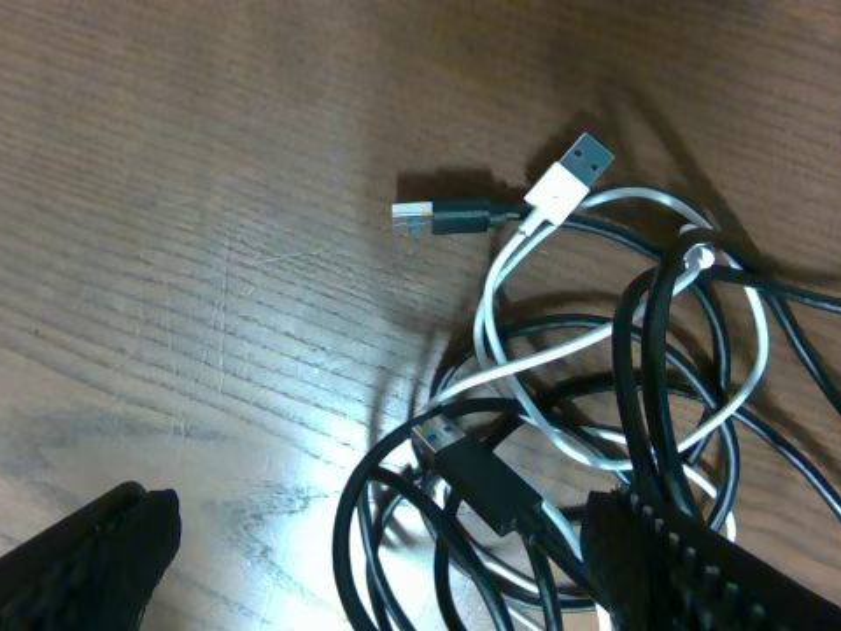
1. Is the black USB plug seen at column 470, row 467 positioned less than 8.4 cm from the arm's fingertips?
Yep.
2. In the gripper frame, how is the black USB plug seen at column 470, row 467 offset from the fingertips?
Right: 2.4 cm, then down: 3.0 cm, then forward: 4.7 cm.
